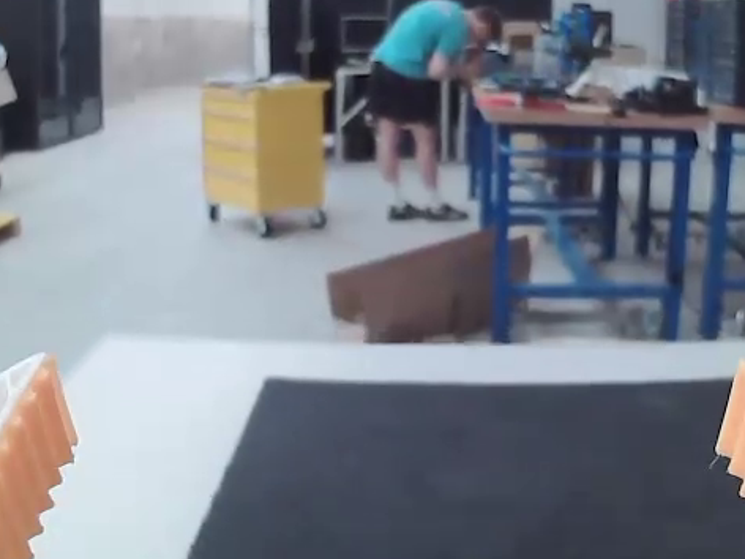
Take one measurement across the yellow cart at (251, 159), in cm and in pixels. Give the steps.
True size: about 73.0 cm
Edges: (202, 159), (324, 159)
Size in the image = 324 - 202 = 122 px
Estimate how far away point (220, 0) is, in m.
10.06
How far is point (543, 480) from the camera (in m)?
0.78
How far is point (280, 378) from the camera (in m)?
1.03
